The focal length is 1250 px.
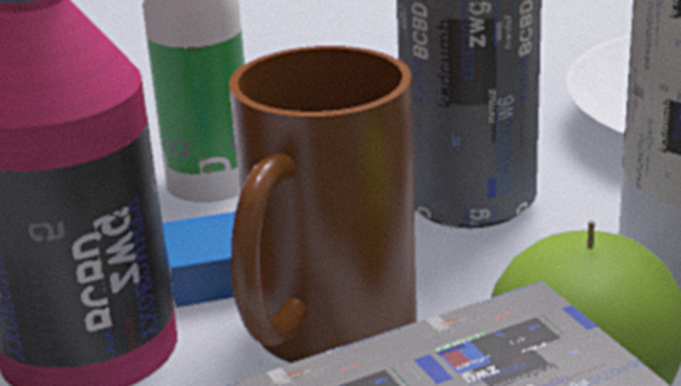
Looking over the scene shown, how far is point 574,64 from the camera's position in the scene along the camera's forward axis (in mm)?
684

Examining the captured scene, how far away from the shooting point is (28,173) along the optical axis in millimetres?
438

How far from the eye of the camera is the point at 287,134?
445 millimetres

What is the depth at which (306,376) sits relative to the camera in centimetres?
35.9

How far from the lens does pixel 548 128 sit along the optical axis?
2.201ft

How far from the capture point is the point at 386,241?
0.472m

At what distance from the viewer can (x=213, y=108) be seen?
59.5cm
